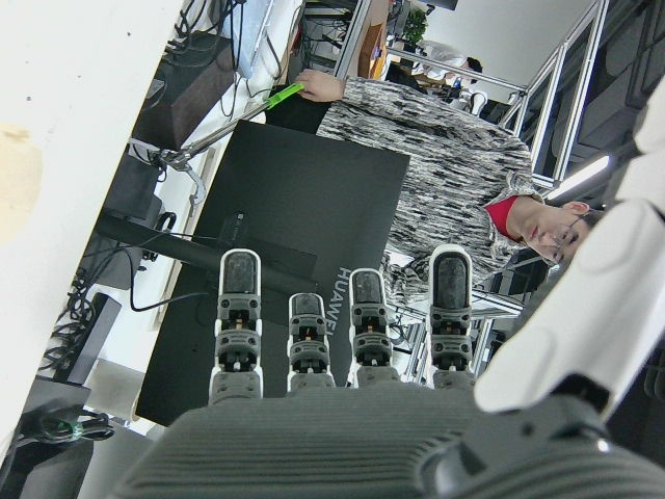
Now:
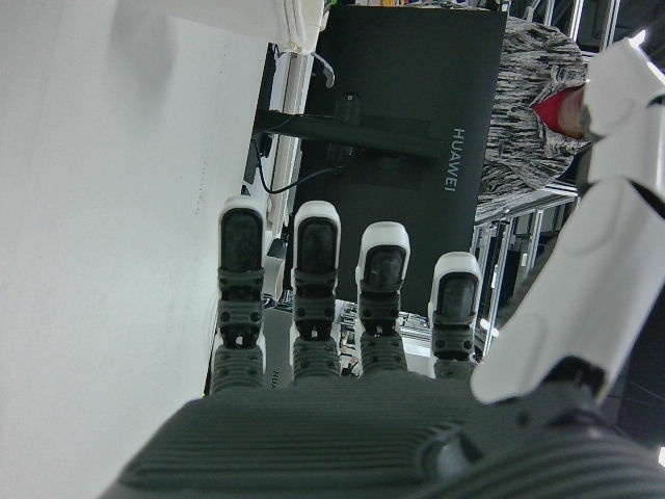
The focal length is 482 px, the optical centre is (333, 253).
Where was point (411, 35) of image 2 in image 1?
[313, 163]
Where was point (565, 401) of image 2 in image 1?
on the gripper
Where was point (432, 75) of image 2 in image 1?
[327, 207]
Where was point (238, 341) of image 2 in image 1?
moved
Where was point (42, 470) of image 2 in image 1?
out of view
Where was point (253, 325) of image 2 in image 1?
moved
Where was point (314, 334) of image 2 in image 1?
moved
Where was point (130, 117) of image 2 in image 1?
out of view
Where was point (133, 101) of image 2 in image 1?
out of view
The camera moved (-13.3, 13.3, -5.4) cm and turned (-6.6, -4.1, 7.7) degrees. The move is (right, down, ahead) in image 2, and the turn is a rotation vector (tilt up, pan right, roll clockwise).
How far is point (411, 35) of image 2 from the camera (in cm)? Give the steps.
Match in image 1: (313, 163)
Lens distortion: small
With the camera's turn undone = (313, 163) rotated by (6.6, 4.1, -7.7) degrees = (331, 106)
Shift in x = 331 - 411 = -80 px
Pixels from centre = 331 - 333 = -2 px
Depth = (focal length * move right - pixels from centre * move ahead) / shift = (482 * (-13.3) - (-2) * (-5.4)) / (-80) = (-6410.6 - 10.8) / (-80) = -6421.4 / (-80) = 80.3 cm
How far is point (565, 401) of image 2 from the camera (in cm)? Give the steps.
Match in image 1: it moves with the camera, so can't triangulate
Depth by eye ~ 7.3 cm
